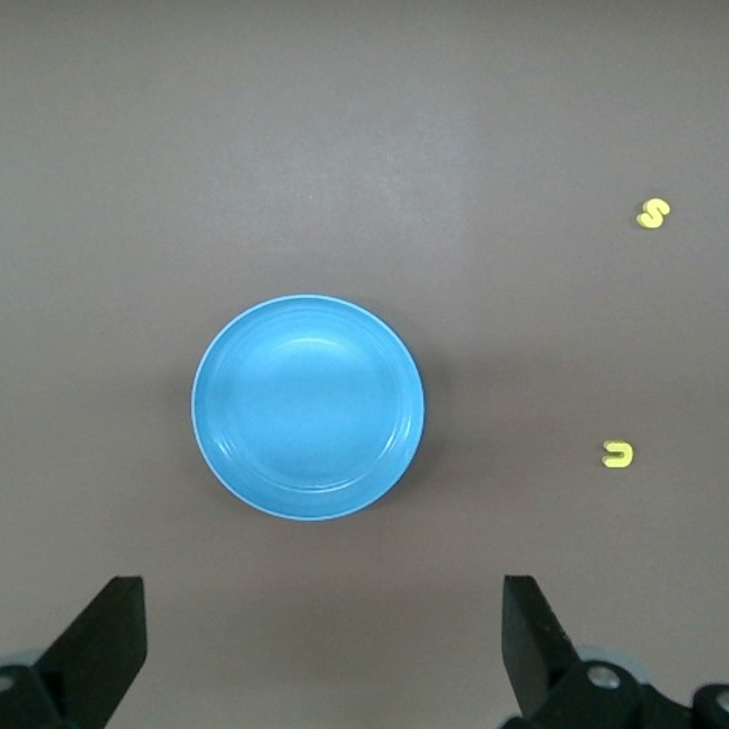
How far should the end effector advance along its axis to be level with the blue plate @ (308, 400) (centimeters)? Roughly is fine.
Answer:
37 centimeters along the approach axis.
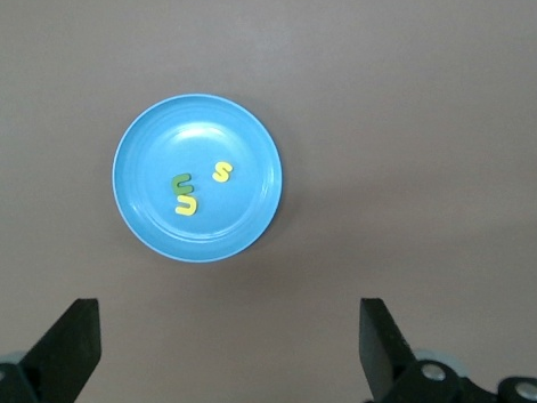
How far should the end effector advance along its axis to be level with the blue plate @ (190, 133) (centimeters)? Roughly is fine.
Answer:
37 centimeters along the approach axis.
